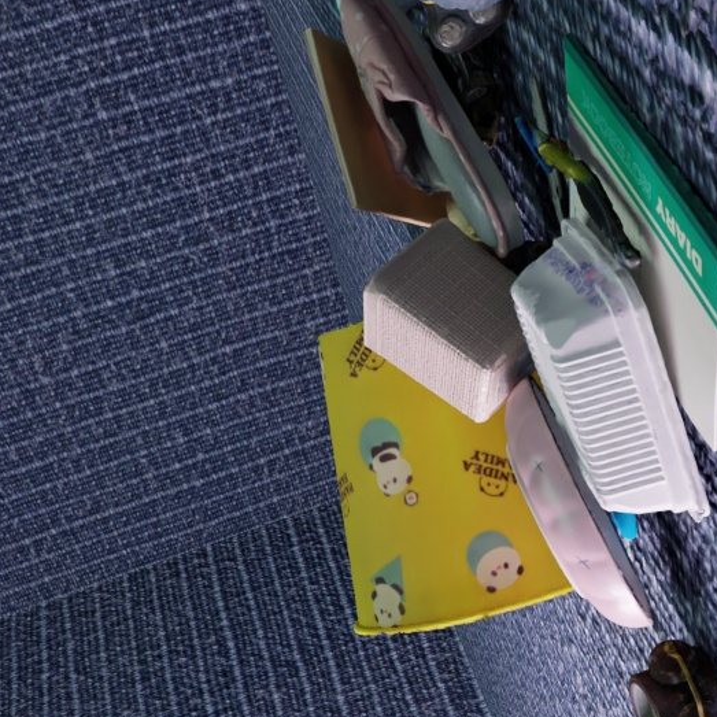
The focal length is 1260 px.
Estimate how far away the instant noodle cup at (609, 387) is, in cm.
76.8
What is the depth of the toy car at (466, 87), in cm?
94.6
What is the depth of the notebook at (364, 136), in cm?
103.5
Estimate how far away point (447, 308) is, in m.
0.865
